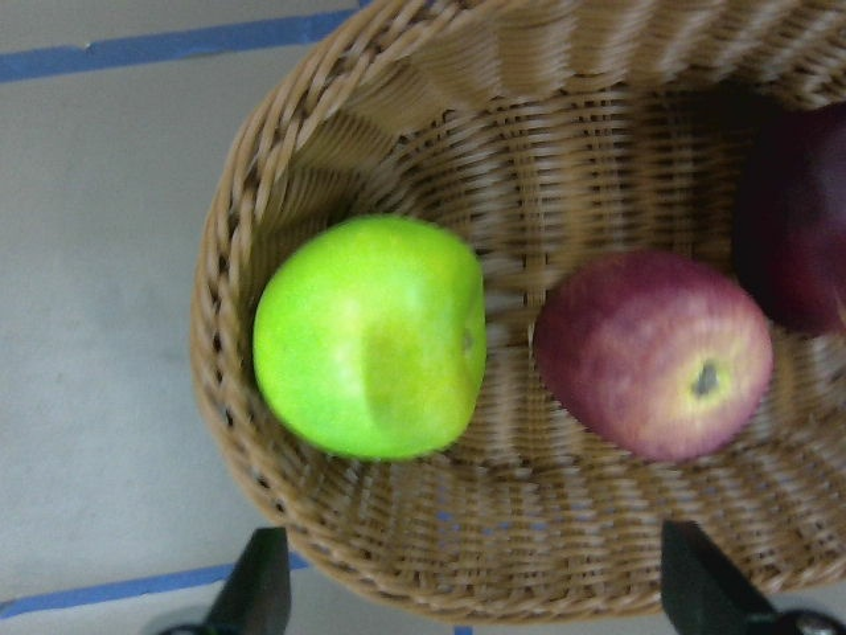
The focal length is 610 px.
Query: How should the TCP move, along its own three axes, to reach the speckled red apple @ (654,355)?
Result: You'd move 65 millimetres to the right, 40 millimetres up and 50 millimetres forward.
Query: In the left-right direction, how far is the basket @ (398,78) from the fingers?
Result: Should be 20 millimetres to the left.
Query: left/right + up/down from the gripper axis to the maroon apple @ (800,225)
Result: Aligning the claw with the maroon apple @ (800,225) in gripper coordinates takes 115 millimetres to the right and 83 millimetres up.
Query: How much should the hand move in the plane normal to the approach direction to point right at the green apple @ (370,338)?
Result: Aligning the claw with the green apple @ (370,338) in the gripper's frame takes 29 millimetres to the left and 48 millimetres up.
